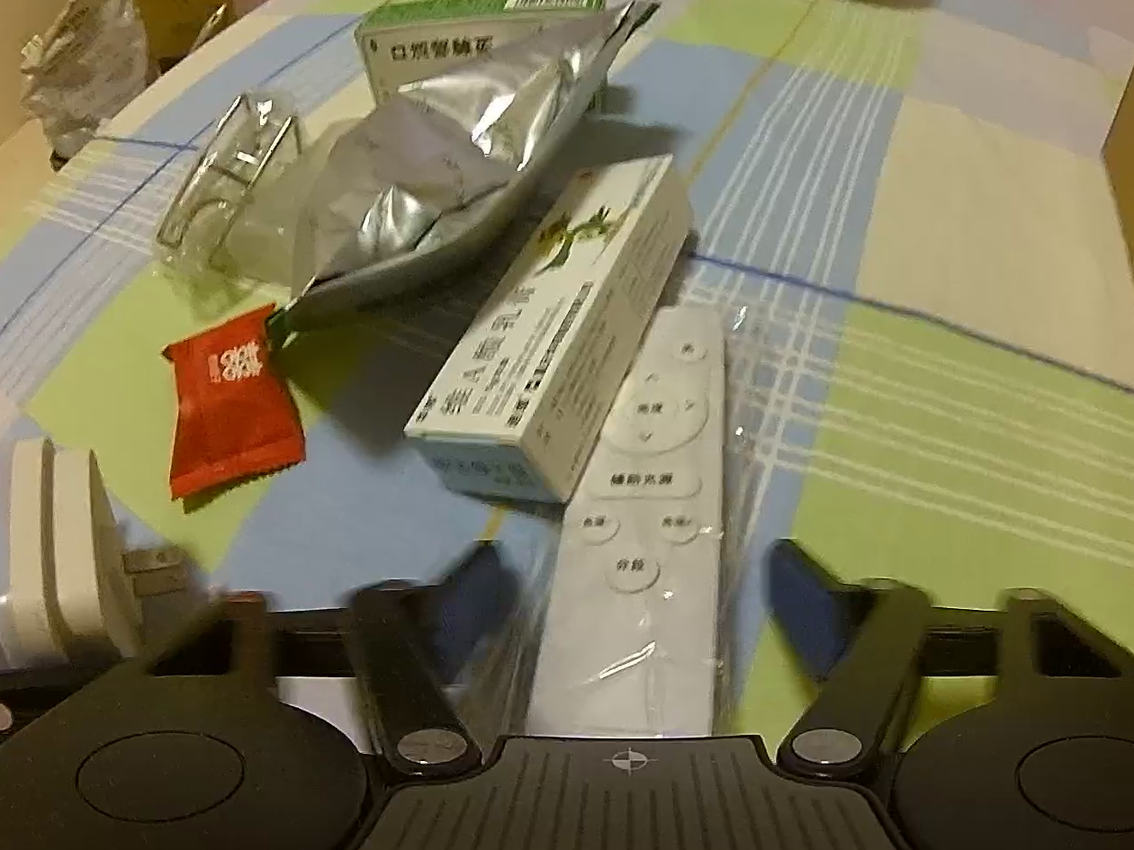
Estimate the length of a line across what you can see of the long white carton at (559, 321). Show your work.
Physical span ≈ 4.4 cm
Endpoints: (499, 291), (633, 358)
Apparent span = √((633 − 499)² + (358 − 291)²) = 150 px
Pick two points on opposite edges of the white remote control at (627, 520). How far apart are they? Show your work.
Physical span ≈ 3.8 cm
Endpoints: (564, 517), (723, 525)
Apparent span = √((723 − 564)² + (525 − 517)²) = 159 px
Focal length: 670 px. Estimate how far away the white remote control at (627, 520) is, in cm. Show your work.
Depth = focal length × physical span / apparent span = 670 × 3.8 / 159 = 16.0 cm
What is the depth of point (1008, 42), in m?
0.387
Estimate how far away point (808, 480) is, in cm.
18.6
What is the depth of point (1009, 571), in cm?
16.6
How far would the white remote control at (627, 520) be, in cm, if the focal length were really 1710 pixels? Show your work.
Depth = focal length × physical span / apparent span = 1710 × 3.8 / 159 = 40.9 cm
